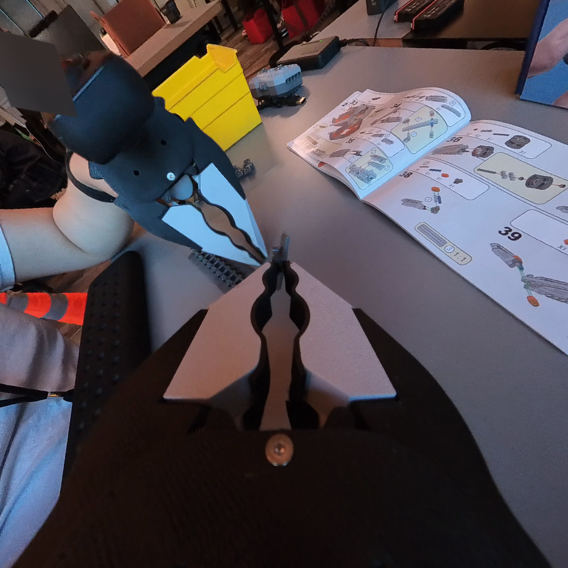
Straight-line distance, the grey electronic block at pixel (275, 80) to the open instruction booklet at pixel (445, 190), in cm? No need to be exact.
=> 37 centimeters
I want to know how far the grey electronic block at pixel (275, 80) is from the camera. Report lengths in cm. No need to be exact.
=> 40 centimeters
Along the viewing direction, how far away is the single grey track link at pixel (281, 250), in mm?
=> 151 millimeters
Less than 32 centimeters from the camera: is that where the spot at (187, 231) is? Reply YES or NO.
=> YES
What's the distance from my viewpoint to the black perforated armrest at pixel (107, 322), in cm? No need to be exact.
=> 29 centimeters
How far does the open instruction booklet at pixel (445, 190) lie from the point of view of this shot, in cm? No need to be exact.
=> 20 centimeters
